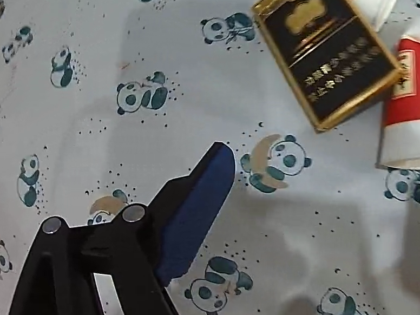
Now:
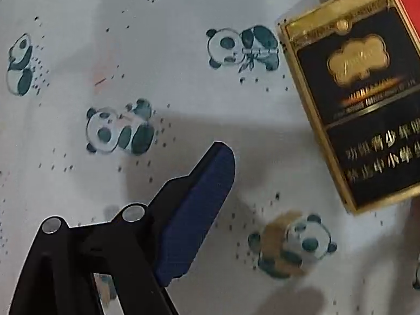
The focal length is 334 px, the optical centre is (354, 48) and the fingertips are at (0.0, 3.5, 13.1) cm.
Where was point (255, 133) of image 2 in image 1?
[240, 83]
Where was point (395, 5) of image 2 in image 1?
out of view
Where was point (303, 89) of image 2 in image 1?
[271, 44]
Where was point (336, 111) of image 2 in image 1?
[295, 53]
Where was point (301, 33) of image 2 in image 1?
[265, 7]
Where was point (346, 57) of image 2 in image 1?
[297, 15]
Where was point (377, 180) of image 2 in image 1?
[331, 95]
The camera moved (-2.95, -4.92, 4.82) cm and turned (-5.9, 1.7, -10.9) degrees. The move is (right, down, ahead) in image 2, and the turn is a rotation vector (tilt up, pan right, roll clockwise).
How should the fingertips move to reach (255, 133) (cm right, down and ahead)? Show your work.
Same point in image 1: (240, 83)
Lens distortion: small
Without the rotation = (240, 83) rotated by (5.9, -1.7, 10.9) degrees = (228, 26)
Parallax in y = 26 − 133 = -107 px
Pixels from centre = 26 − 48 = -22 px
Depth = (focal length × move down − pixels from centre × move ahead) / parallax = (334 × (-4.92) − (-22) × 4.82) / (-107) = (-1643.28 − (-106.04)) / (-107) = -1537.24 / (-107) = 14.4 cm
Right of the camera ≈ -4.5 cm
Down from the camera ≈ 3.8 cm
Offset = (right, down, depth) − fingertips = (-4.5, 3.8, 14.4) − (0.0, 3.5, 13.1) = (-4.5, 0.3, 1.3) cm
Would the fingertips close on that exact spot? maybe
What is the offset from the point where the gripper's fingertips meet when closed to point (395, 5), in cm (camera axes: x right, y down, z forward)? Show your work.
Same point in image 1: out of view, so can't triangulate
Depth ≈ 14.0 cm
Right of the camera = (x − centre x) × depth / focal length = (395 − 354) × 14.0 / 334 = 1.7 cm
Down from the camera = (y − centre y) × depth / focal length = (5 − 48) × 14.0 / 334 = -1.8 cm
Offset = (right, down, depth) − fingertips = (1.7, -1.8, 14.0) − (0.0, 3.5, 13.1) = (1.7, -5.3, 0.9) cm
Would the fingertips close on that exact spot? no
